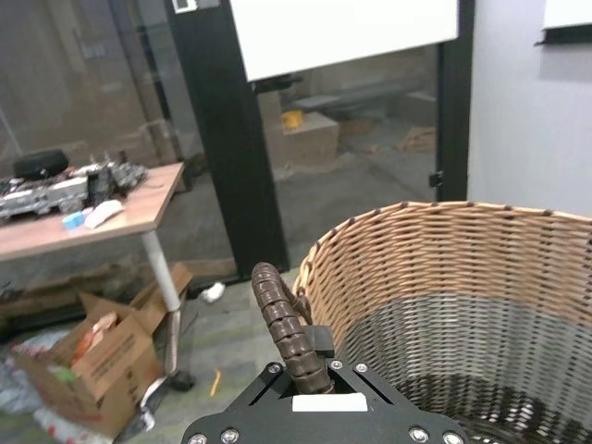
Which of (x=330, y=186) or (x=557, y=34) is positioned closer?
(x=557, y=34)

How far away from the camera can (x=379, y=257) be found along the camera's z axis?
0.316m

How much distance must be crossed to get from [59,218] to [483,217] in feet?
4.364

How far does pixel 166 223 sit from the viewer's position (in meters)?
1.841

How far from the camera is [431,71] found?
174.5cm

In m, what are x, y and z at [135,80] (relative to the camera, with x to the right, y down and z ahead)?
(-0.674, -0.624, 1.555)

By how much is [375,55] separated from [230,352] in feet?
4.876

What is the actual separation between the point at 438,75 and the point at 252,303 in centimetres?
145.5

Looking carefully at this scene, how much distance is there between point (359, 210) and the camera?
2015mm

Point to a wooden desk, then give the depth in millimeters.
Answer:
(140,208), 1199 millimeters

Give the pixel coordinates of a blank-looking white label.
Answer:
(330, 402)

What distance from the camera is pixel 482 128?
173.8cm

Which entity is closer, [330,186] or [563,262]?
[563,262]

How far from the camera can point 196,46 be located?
152.0cm

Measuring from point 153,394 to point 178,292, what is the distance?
19.00 inches

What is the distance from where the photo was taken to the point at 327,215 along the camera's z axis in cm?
200.1

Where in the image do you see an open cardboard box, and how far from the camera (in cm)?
(88, 365), 117.5 cm

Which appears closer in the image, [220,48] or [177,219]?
[220,48]

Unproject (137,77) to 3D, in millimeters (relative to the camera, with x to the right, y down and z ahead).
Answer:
(-664, -638, 1549)

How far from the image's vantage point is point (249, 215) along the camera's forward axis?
1.874 metres
